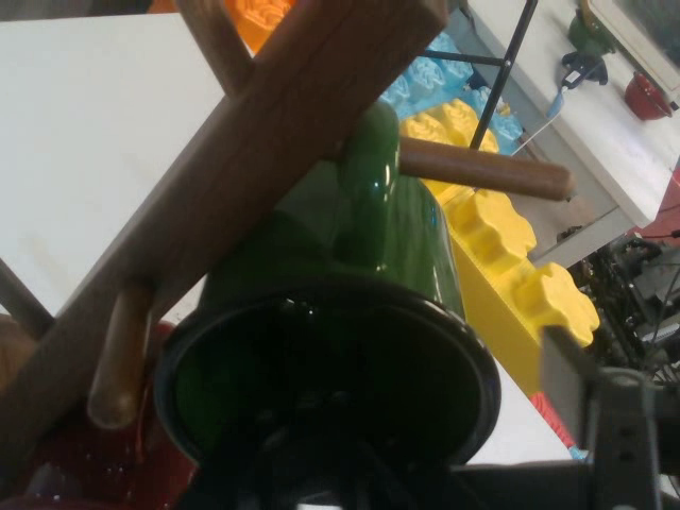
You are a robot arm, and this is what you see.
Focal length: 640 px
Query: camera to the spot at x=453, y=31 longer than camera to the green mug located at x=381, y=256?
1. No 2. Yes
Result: 2
